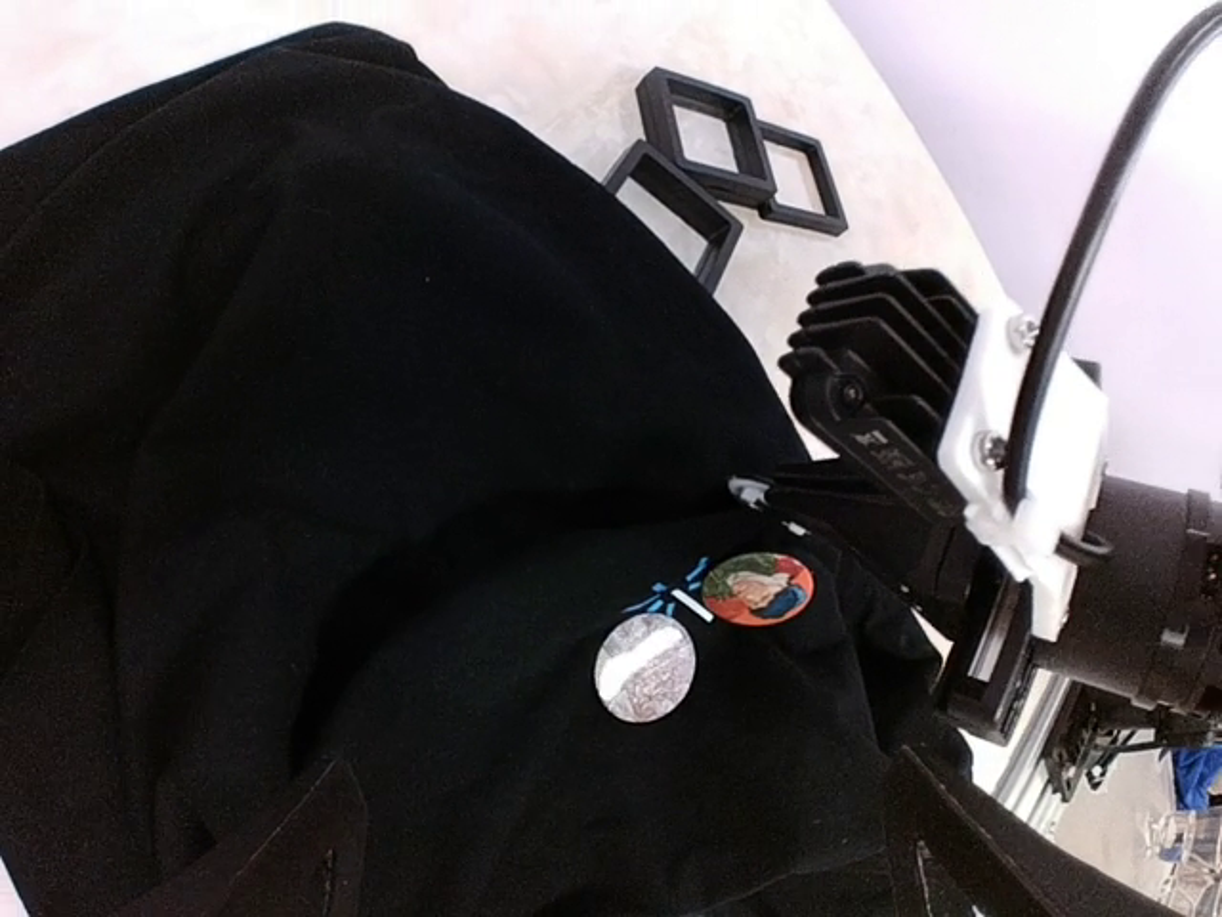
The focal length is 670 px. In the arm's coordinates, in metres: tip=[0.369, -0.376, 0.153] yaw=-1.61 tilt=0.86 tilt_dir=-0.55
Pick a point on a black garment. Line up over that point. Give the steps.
Black garment: at (371, 409)
Where the gripper would land: (423, 718)
Offset right in the picture: about -0.022 m
Offset up in the picture: about 0.097 m
Picture right, in the arm's axes = (cos(yaw), sin(yaw)) = (cos(-1.61), sin(-1.61)) = (-0.039, -0.999)
Picture up, in the arm's axes = (-sin(yaw), cos(yaw)) = (0.999, -0.039)
Move = offset right * picture right + offset up * picture up = -0.022 * (-0.039, -0.999) + 0.097 * (0.999, -0.039) = (0.098, 0.018) m
New position = tip + move = (0.369, -0.376) + (0.098, 0.018) = (0.467, -0.358) m
Length of the move = sqrt(0.098^2 + 0.018^2) = 0.100 m
Lined up to begin with (within 0.02 m)? 0.100 >= 0.02, so no
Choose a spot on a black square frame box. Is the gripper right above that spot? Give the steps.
Black square frame box: at (663, 90)
Where the gripper would land: (423, 718)
Offset right in the picture: about 0.094 m
Offset up in the picture: about 0.295 m
Picture right, in the arm's axes = (cos(yaw), sin(yaw)) = (cos(-1.61), sin(-1.61)) = (-0.039, -0.999)
Picture up, in the arm's axes = (-sin(yaw), cos(yaw)) = (0.999, -0.039)
Move = offset right * picture right + offset up * picture up = 0.094 * (-0.039, -0.999) + 0.295 * (0.999, -0.039) = (0.291, -0.105) m
New position = tip + move = (0.369, -0.376) + (0.291, -0.105) = (0.660, -0.481) m
Length of the move = sqrt(0.291^2 + (-0.105)^2) = 0.309 m
Lined up (within 0.02 m)? 0.309 >= 0.02, so no
